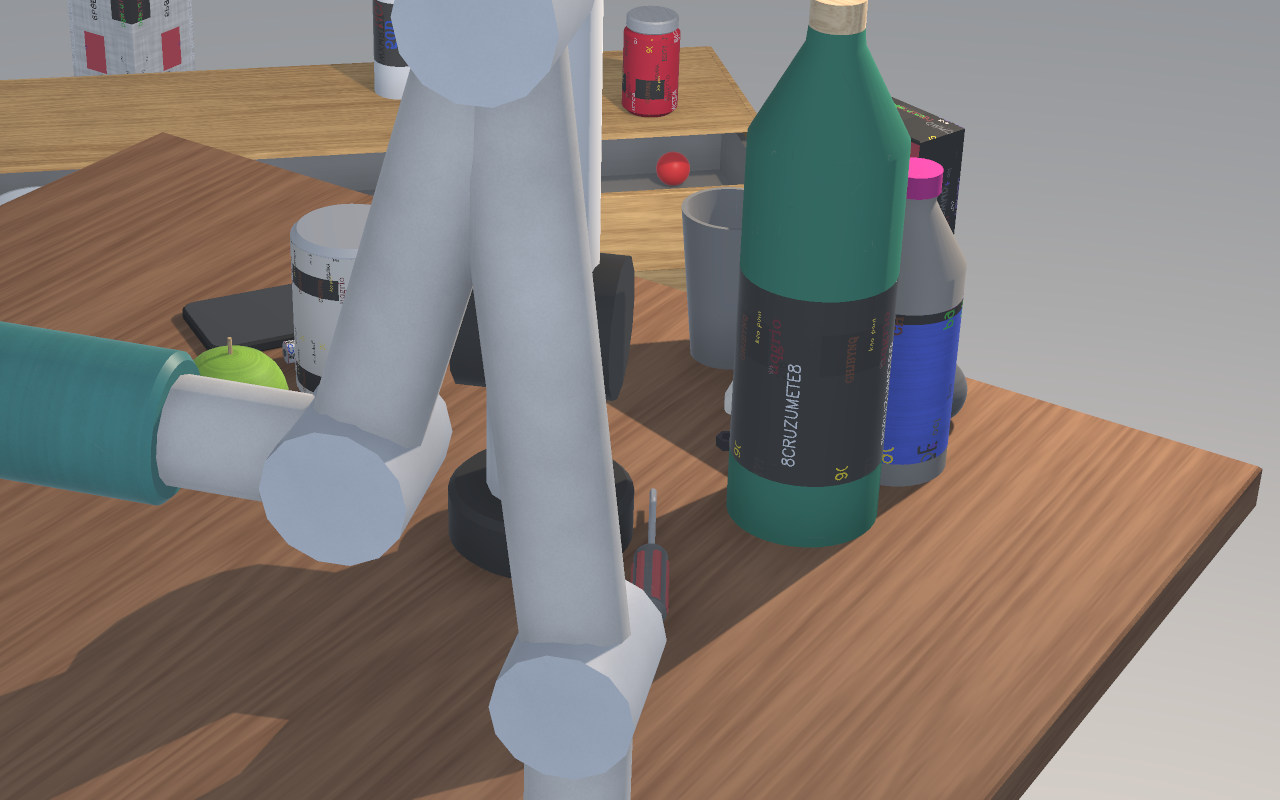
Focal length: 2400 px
**how about the screwdriver seen at <652, 565>, is it farther than 100 centimetres from the camera
(Y/N)**
Y

**Check which of the spot at pixel <861, 91> and the spot at pixel <165, 362> is farther from the camera.**
the spot at pixel <861, 91>

**How far is the screwdriver seen at <652, 565> to the bottle seen at <817, 291>? Round it. Write numbers in words.**
seventeen centimetres

**Compute the depth of the bottle seen at <817, 291> in camera coordinates. Round it. Write numbers in words.**
one hundred twenty-eight centimetres

**closer one? the spot at pixel <1033, 193> / the spot at pixel <855, 374>**
the spot at pixel <855, 374>

**Estimate depth: the spot at pixel <159, 128>. Round it. Write numbers in words.**
two hundred sixty-six centimetres

**Between the spot at pixel <159, 128> and the spot at pixel <1033, 193>, what's the distance? Round it. Write numbers in words.**
one hundred sixty-eight centimetres

